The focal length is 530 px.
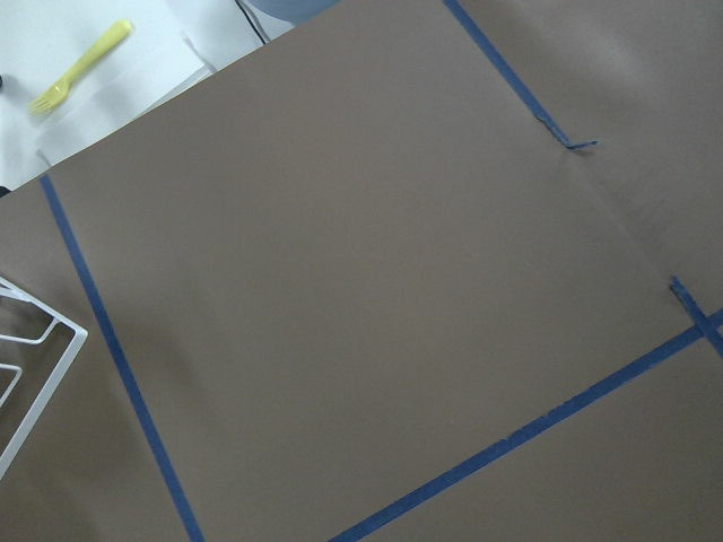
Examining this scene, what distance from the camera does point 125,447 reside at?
40.8 cm

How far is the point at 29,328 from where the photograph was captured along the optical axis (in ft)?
1.450

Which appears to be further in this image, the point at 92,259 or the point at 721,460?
the point at 92,259

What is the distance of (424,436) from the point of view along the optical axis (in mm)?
382

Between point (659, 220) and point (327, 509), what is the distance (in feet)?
1.075

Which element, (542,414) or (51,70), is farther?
(51,70)

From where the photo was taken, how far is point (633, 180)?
40.8 cm

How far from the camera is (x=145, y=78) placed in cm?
60.9

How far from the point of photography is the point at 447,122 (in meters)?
0.440

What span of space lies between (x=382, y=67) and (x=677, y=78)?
9.49 inches

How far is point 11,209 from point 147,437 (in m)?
0.249

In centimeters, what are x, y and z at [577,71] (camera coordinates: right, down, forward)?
(17.9, -16.8, 43.6)

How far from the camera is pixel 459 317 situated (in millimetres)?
399

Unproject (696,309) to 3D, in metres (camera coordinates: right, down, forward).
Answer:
(0.242, 0.026, 0.379)

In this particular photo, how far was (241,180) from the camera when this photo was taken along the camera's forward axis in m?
0.451

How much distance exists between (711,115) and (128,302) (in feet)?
1.619

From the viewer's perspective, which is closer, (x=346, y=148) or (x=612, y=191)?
(x=612, y=191)

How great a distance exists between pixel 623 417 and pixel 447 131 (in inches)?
10.06

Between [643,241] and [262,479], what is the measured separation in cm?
33.6

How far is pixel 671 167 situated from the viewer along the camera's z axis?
406 mm

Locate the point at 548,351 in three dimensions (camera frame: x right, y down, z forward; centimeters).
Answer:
(13.6, 5.7, 38.5)

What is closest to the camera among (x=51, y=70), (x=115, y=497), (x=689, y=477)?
(x=689, y=477)

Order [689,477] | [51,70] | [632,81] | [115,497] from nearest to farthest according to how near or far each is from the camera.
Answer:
[689,477] < [115,497] < [632,81] < [51,70]
